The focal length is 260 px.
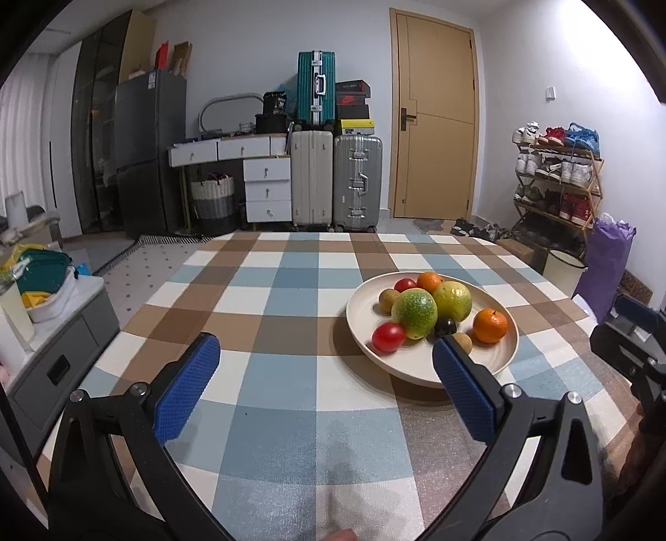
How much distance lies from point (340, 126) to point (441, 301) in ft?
5.832

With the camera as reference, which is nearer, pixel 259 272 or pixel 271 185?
pixel 259 272

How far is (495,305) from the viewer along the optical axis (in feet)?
0.872

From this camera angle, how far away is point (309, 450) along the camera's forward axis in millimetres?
143

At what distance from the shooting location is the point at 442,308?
25.3 cm

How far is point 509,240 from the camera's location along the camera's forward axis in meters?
1.382

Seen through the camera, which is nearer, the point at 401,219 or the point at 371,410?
the point at 371,410

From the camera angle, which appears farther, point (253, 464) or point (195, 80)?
point (195, 80)

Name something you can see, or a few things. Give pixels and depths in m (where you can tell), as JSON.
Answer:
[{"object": "low cabinet", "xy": [54, 333]}, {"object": "checked tablecloth", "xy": [291, 291], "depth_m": 0.343}, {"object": "wooden door", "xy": [433, 125], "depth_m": 2.015}, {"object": "cream plate", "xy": [495, 361], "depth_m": 0.200}]

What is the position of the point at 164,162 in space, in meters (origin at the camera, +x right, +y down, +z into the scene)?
(-1.286, -0.782, 1.630)

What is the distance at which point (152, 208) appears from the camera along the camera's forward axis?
1.720 meters

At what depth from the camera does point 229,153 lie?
1630 mm

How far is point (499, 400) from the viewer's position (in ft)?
0.187

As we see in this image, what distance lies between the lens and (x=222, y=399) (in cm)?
17.8

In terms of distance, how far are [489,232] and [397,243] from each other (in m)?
1.651

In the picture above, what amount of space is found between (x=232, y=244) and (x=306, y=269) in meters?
0.192

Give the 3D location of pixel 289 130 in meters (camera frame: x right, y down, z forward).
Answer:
(-0.266, -0.933, 1.654)

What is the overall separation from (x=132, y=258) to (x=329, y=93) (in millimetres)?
1861
